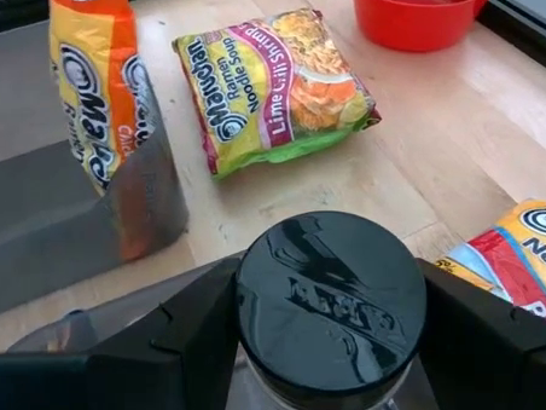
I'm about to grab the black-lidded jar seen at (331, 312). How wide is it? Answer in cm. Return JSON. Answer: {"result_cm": 4.1}
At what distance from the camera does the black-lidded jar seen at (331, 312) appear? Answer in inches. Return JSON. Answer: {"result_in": 3.3}
